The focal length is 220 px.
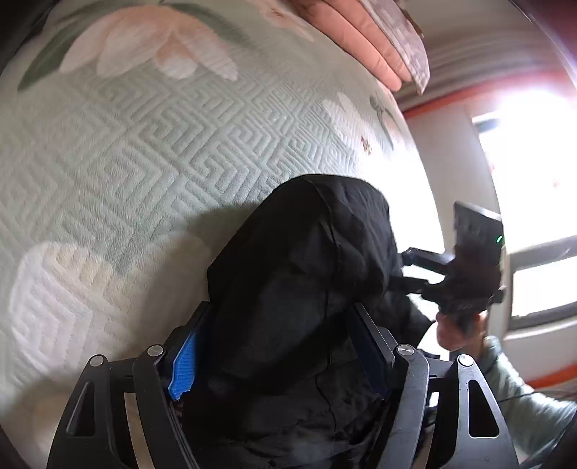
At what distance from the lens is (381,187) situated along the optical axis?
33.2cm

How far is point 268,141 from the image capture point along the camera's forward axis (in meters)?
0.17

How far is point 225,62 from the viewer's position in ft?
0.49

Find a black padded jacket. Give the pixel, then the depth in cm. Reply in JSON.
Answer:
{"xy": [303, 289], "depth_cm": 10.0}

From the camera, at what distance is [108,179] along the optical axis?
0.08 metres

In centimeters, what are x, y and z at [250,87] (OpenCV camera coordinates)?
(-3.3, -14.5, 16.6)

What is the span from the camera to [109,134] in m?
0.08

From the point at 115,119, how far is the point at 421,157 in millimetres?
1623

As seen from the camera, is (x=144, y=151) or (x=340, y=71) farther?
(x=340, y=71)

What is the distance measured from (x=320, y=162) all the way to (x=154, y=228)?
176 mm

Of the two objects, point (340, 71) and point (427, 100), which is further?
point (427, 100)

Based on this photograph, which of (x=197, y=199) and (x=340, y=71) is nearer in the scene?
(x=197, y=199)

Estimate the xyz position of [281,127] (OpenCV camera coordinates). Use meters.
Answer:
(-0.004, -0.108, 0.186)

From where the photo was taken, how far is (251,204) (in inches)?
5.80

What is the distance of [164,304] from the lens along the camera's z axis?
97 millimetres

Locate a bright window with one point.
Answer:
(534, 173)

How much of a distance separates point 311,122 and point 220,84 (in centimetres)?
11.7

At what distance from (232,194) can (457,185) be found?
60.80 inches

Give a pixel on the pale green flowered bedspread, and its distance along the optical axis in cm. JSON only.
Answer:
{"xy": [144, 152], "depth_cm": 9.7}

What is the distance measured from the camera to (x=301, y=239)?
10.0 centimetres
